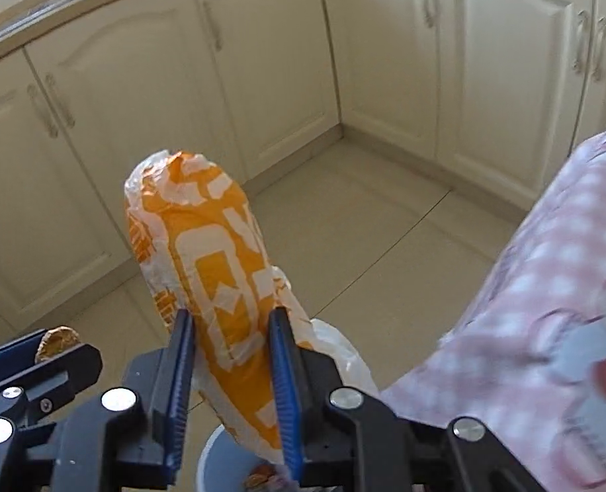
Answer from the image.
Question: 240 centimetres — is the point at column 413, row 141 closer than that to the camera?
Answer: Yes

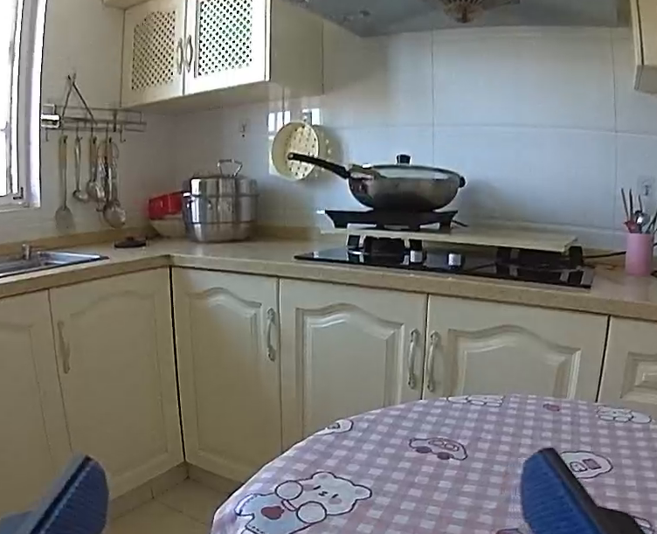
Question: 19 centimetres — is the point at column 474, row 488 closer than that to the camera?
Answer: No

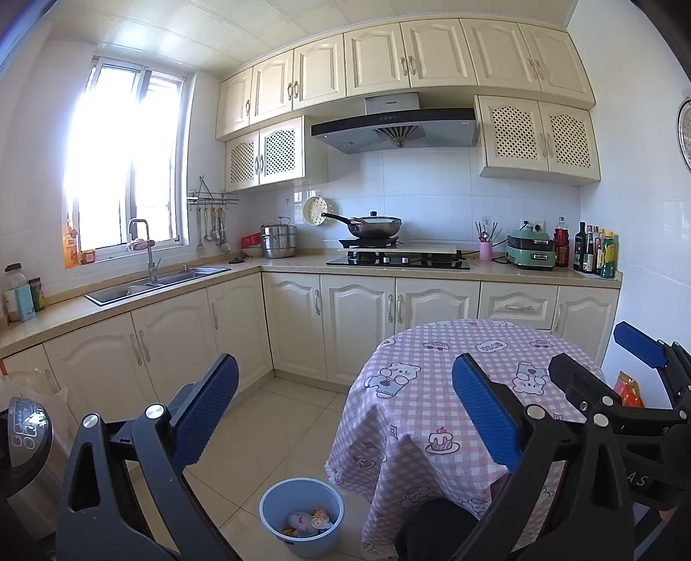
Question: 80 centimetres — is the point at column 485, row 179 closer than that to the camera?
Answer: No

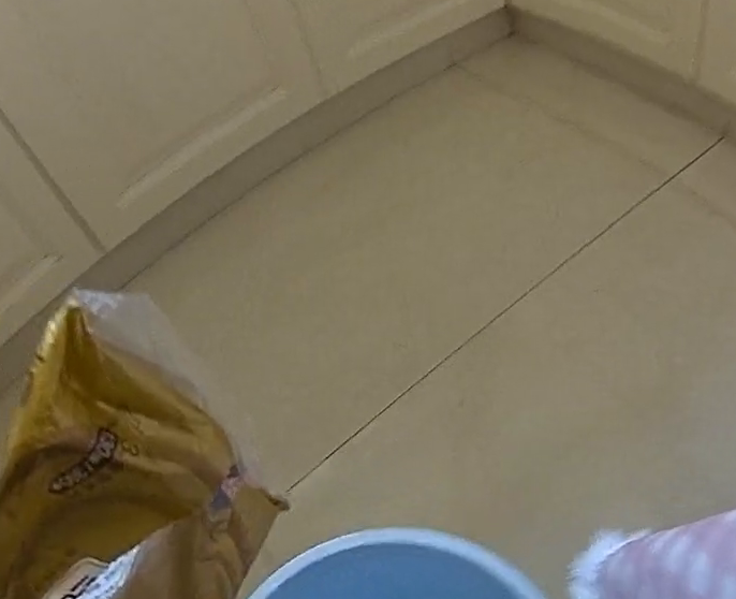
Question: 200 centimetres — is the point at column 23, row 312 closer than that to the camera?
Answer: Yes

